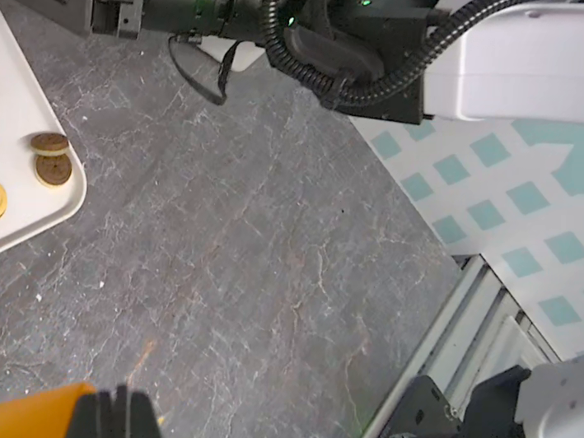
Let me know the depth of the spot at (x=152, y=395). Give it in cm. 42.3
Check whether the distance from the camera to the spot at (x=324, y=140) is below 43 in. yes
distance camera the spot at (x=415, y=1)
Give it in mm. 320
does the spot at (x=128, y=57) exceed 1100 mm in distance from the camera no
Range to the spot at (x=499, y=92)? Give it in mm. 322
